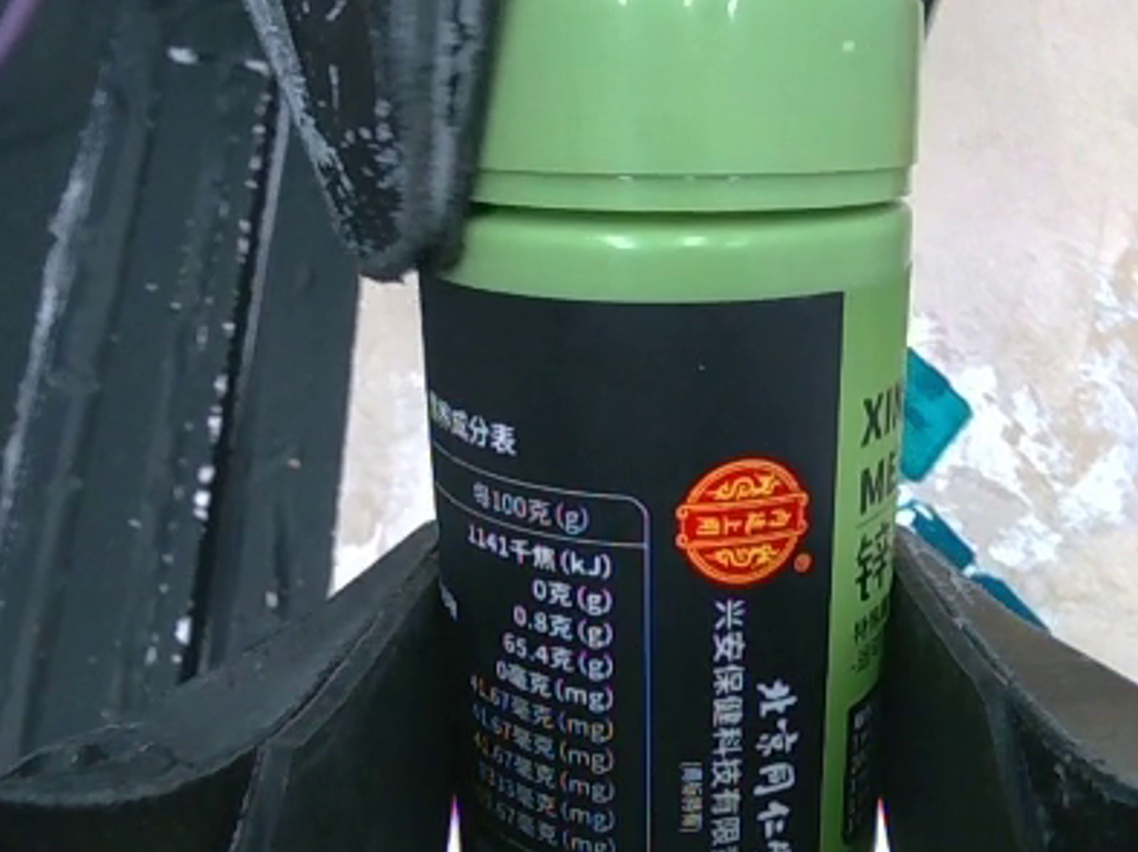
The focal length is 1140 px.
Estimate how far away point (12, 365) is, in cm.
36.9
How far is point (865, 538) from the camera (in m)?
0.111
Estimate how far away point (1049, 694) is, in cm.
9.0
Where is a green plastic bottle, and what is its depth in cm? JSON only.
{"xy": [668, 319], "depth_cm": 9.5}
